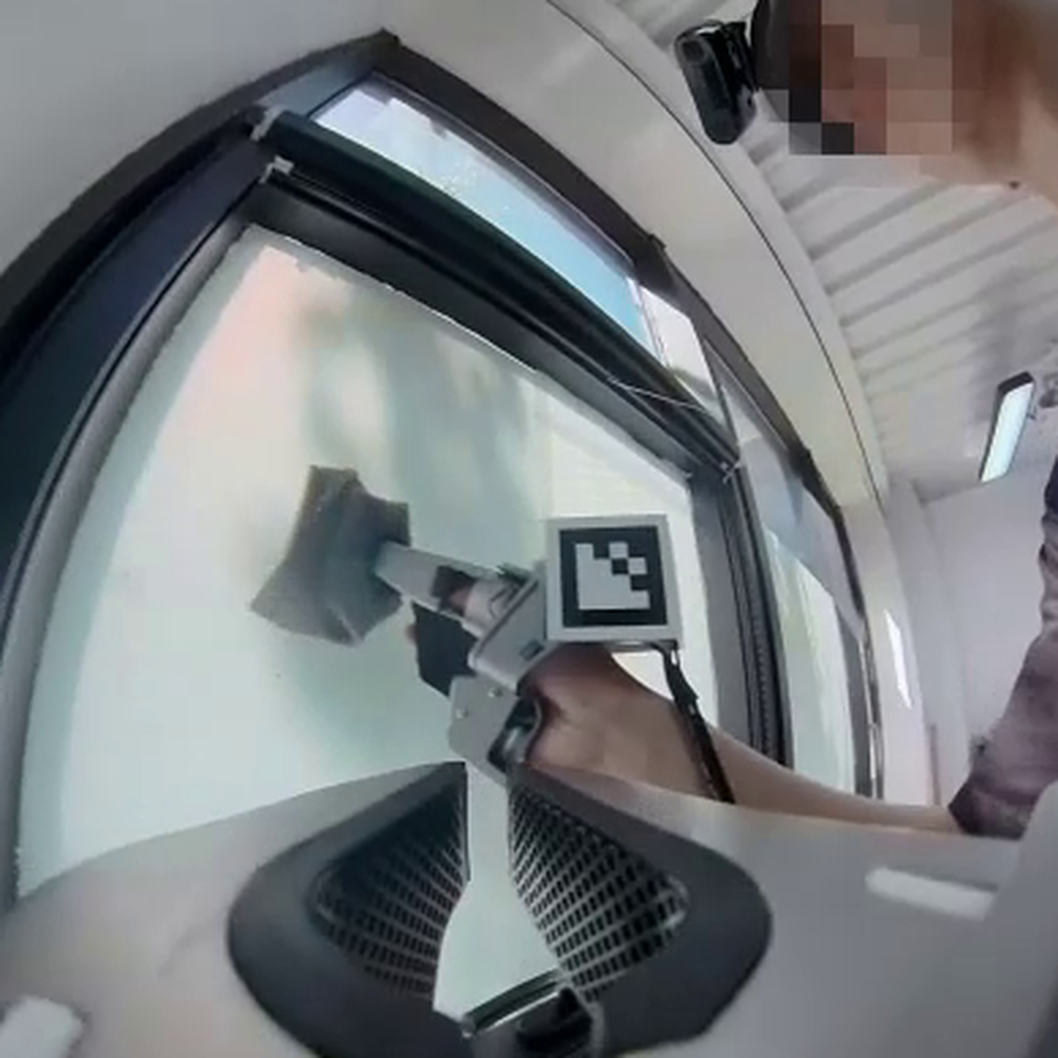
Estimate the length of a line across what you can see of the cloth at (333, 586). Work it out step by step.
Real size ≈ 10.4 cm
Endpoints: (312, 636), (373, 496)
Apparent size = √((373 − 312)² + (636 − 496)²) = 153 px
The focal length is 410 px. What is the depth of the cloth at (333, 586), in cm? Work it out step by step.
Distance = focal length × real size ÷ apparent size = 410 × 10.4 ÷ 153 = 27.9 cm
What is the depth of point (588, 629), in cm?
19.4
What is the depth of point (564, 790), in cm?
8.9
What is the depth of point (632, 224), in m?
1.001
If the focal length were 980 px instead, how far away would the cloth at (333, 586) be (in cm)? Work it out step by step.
Distance = focal length × real size ÷ apparent size = 980 × 10.4 ÷ 153 = 66.6 cm
